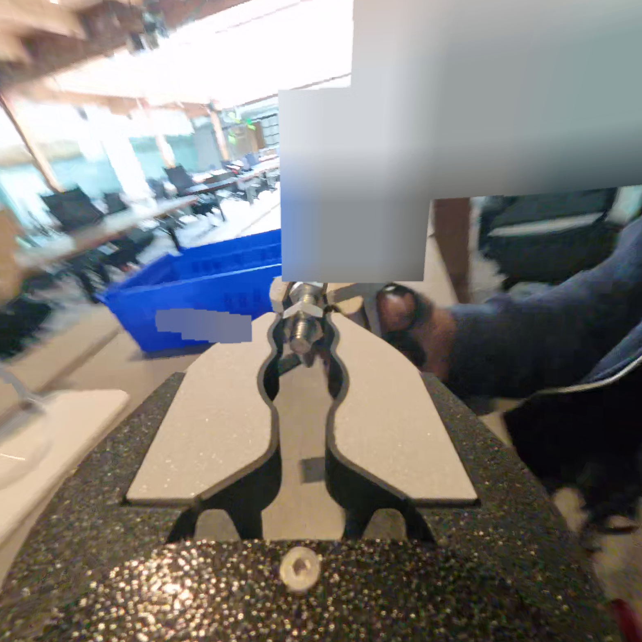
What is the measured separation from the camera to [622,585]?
0.604ft

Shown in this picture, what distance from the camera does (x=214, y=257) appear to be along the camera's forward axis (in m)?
0.626

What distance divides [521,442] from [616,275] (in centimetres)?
18.4

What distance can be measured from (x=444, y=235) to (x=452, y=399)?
1864 millimetres

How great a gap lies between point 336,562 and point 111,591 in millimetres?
32

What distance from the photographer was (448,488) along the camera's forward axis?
6.3 centimetres

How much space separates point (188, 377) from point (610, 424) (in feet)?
0.940

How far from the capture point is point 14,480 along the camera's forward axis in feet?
0.993

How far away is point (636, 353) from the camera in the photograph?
7.97 inches

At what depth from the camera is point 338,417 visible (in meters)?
0.078

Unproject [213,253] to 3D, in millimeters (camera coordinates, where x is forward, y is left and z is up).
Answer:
(624, 205, 123)

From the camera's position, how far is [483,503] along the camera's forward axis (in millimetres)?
61

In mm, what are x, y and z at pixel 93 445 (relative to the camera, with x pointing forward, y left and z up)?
(333, 246, -136)

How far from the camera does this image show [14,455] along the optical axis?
32.4 cm

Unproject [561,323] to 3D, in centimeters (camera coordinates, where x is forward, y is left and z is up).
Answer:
(29.7, -20.6, -0.5)

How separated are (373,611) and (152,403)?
65 millimetres

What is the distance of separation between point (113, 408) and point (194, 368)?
0.372 metres

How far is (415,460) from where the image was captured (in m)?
0.068
